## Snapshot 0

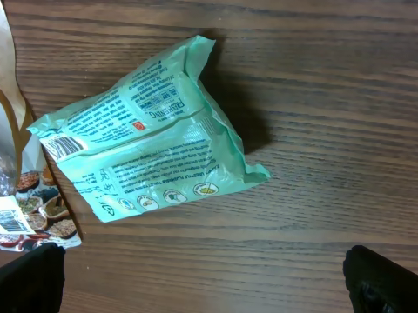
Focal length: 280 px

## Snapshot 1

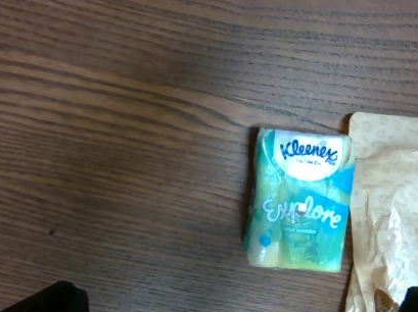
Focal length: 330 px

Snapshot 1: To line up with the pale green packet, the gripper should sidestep right.
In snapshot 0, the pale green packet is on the left.
